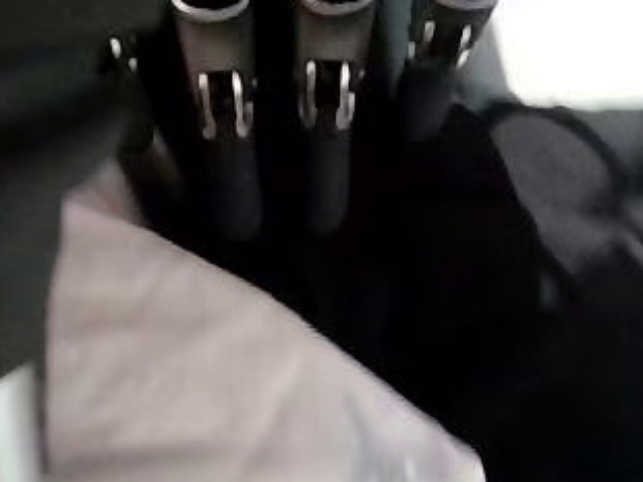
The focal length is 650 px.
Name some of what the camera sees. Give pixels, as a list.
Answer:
- dark garment (563, 379)

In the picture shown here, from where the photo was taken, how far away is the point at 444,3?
4.96 inches

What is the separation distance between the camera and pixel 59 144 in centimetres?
5.4

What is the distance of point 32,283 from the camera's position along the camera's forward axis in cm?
5.9

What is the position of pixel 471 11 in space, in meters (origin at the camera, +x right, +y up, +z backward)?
(0.026, 0.041, -0.128)

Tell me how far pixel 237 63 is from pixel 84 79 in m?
0.081

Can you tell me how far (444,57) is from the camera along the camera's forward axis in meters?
0.142

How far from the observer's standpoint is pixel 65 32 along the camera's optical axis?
5.2 centimetres

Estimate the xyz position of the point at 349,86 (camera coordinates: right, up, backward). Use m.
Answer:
(0.005, 0.032, -0.144)

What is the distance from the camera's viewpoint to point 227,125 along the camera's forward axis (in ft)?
0.483

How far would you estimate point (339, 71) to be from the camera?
0.139 m

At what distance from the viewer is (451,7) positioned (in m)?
0.127
